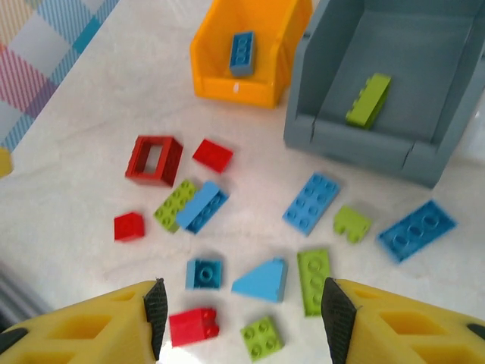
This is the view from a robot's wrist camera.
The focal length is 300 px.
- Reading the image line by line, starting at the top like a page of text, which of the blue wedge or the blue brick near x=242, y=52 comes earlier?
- The blue brick.
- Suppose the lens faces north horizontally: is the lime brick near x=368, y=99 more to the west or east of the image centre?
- East.
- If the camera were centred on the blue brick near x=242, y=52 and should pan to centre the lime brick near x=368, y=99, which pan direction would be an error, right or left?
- Left.
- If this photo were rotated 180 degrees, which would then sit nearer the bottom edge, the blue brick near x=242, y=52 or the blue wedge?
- The blue brick.
